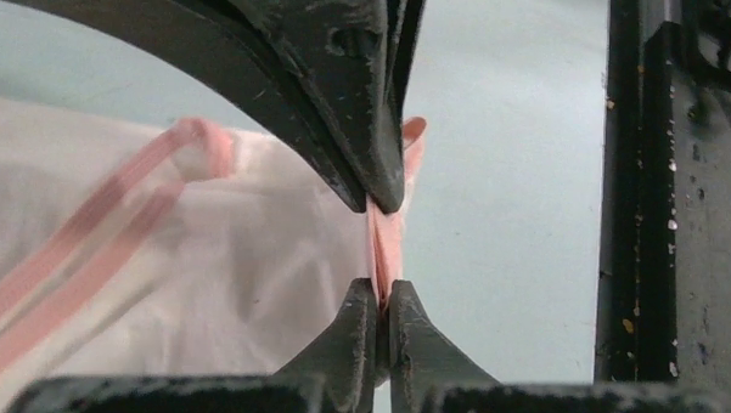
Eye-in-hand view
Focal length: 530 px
In the real scene, the surface at 485,81 and the surface at 366,128 are separated by 6.1 inches, point to point.
The distance between the lens and the surface at 411,378 is 3.0 inches.
Measured point to point, the surface at 339,182 and the surface at 438,187 are 3.7 inches apart.
Looking through the camera, the surface at 366,128 is about 4.4 inches away.
In this image, the depth of the surface at 485,81 is roughly 9.8 inches.
The camera is separated from the surface at 515,407 by 1.3 inches.
